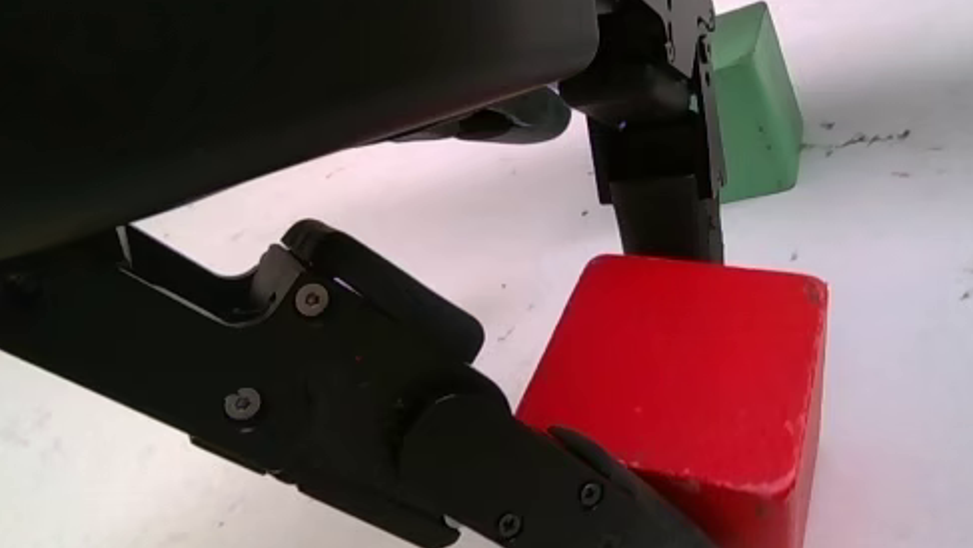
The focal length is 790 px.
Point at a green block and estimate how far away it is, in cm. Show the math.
Pixel: (760, 119)
Endpoints: (751, 5), (764, 195)
Apparent size = sqrt((764 - 751)^2 + (195 - 5)^2) = 190 px
Real size ≈ 6.2 cm
Distance = focal length * real size / apparent size = 790 * 6.2 / 190 = 25.8 cm
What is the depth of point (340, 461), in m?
0.086
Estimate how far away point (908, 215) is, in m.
0.220
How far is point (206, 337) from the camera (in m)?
0.077
